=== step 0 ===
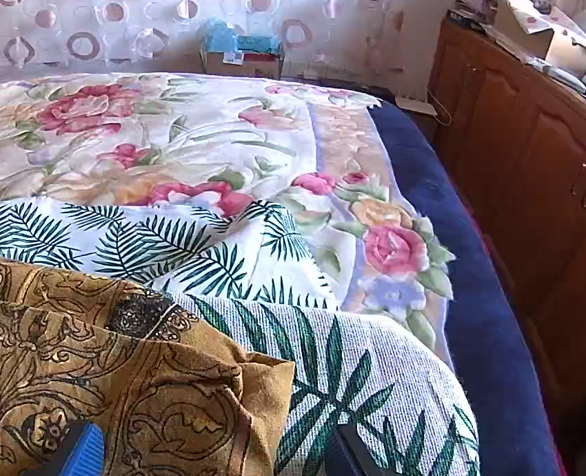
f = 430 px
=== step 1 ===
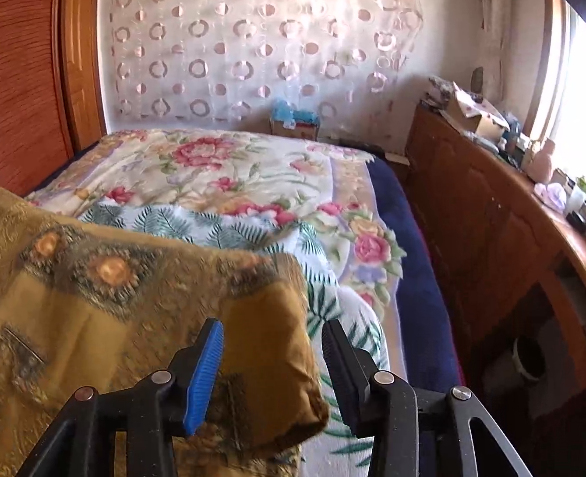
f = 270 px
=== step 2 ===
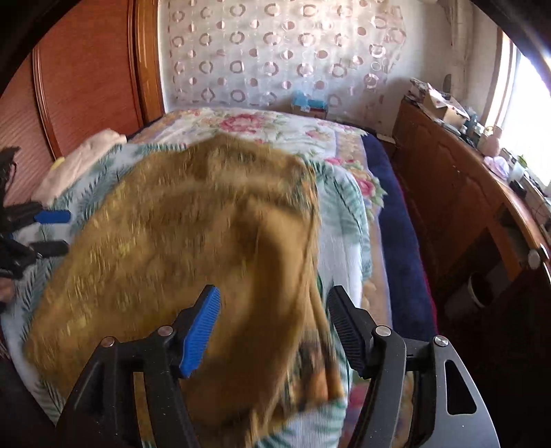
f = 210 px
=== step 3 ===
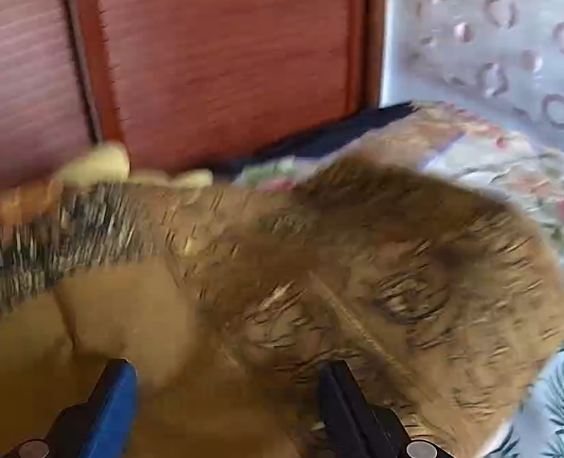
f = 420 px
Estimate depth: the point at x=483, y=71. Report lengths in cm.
~144.6 cm
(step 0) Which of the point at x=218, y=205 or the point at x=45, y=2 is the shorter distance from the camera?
the point at x=218, y=205
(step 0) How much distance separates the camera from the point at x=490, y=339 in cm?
~52.3 cm
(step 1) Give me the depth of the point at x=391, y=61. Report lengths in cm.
~144.1 cm
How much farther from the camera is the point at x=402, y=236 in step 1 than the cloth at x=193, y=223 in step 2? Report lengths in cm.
64.0 cm
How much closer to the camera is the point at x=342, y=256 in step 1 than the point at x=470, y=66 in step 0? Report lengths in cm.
78.0 cm
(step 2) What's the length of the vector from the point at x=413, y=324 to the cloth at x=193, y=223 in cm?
~51.1 cm
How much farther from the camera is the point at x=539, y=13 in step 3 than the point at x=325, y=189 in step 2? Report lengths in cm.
88.8 cm
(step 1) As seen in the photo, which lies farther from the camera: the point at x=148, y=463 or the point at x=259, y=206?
the point at x=259, y=206
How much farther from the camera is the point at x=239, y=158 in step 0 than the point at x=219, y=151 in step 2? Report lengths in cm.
52.7 cm
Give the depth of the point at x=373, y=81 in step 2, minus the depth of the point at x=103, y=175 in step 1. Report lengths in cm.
47.9 cm
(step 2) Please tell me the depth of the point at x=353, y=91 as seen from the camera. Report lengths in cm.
~147.4 cm
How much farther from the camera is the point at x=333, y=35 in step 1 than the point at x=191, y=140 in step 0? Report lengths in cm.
55.5 cm
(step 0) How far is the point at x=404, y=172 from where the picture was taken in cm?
~84.4 cm
